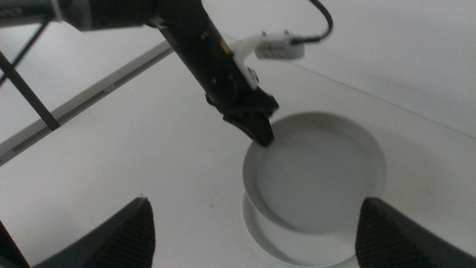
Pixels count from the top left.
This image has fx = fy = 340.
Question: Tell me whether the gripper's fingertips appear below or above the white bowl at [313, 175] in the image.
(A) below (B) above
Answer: (A)

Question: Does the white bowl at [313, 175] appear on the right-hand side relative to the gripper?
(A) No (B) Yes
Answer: (B)

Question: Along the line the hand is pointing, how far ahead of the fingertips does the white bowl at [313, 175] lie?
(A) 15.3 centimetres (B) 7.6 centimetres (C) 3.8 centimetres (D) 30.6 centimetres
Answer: (D)

